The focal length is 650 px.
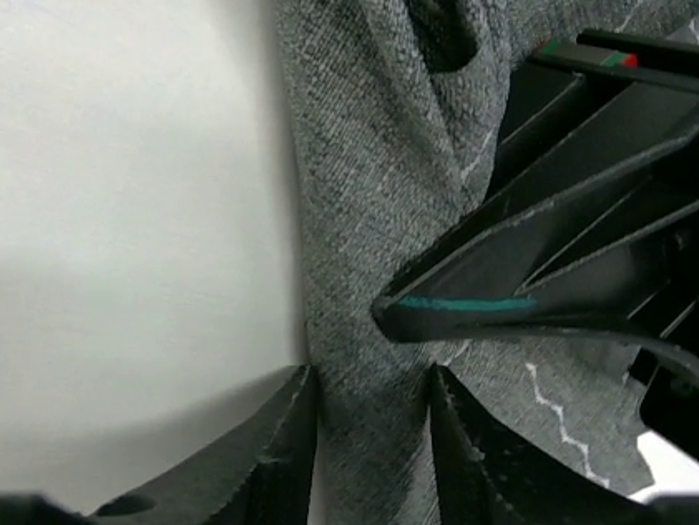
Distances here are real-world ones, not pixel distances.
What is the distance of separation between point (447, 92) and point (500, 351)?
0.310ft

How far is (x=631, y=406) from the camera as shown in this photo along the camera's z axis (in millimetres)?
270

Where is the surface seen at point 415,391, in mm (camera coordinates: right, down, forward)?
(16, 31, 157)

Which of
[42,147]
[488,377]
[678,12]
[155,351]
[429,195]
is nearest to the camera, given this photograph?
[42,147]

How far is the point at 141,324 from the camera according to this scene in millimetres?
118

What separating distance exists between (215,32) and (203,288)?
47 mm

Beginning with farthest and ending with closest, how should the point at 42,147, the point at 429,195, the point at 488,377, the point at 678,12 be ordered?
1. the point at 678,12
2. the point at 488,377
3. the point at 429,195
4. the point at 42,147

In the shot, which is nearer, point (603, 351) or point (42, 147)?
point (42, 147)

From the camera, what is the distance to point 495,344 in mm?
191

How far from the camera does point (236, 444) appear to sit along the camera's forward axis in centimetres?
9.8

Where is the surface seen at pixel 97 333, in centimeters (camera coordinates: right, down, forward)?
(-4.3, 1.2, 11.2)

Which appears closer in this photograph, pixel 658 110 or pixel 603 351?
pixel 658 110

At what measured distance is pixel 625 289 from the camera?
0.538 feet

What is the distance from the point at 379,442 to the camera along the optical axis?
0.153 metres

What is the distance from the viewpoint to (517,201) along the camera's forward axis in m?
0.142

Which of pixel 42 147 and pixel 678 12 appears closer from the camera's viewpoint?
pixel 42 147

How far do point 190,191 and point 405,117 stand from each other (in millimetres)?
45

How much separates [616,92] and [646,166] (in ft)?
0.071

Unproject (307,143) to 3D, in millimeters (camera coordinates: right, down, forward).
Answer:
(-8, -24, 130)

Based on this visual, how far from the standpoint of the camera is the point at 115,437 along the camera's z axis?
0.118m

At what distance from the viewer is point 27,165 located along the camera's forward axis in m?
0.099

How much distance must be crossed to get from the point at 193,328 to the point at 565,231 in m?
0.084

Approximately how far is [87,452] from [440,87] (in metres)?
0.094
